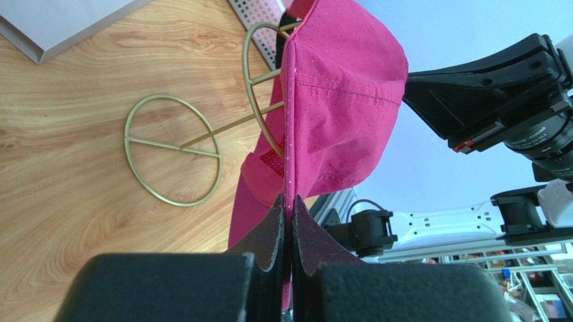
Of the surface at 481,299 and the surface at 555,276, the one sitting further away is the surface at 555,276.
The camera's distance to the surface at 511,206 is greater than its distance to the surface at 80,146 by 9.5 inches.
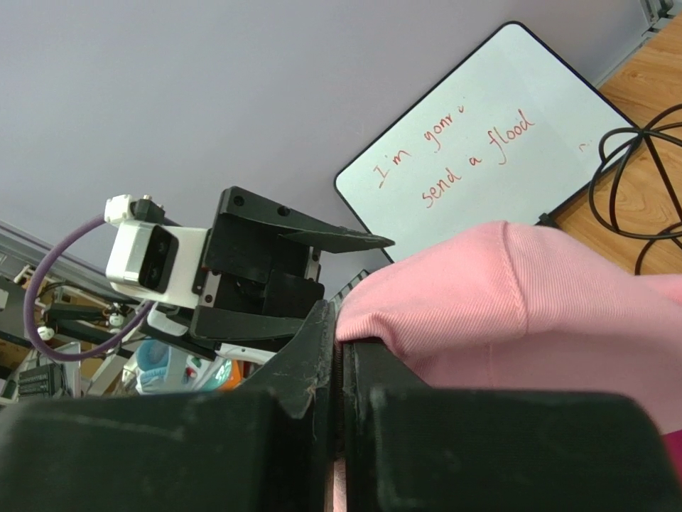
Of the surface at 511,112 and the surface at 366,268, the one sitting further away is the surface at 366,268.
The camera's distance to the surface at 435,28 is greater than its distance to the surface at 604,485 by 28.1 inches.
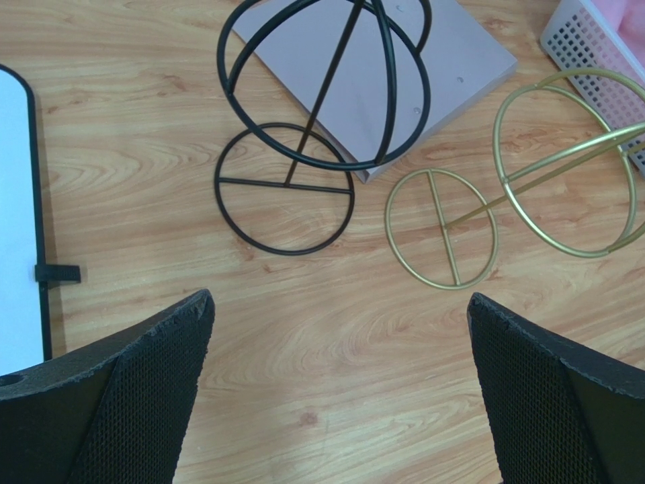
Of the surface at 224,275 and the surface at 572,425, the one sitting further away is the surface at 224,275.
The camera's distance to the surface at 639,316 is greater than its distance to the surface at 34,72 by 5.3 inches.
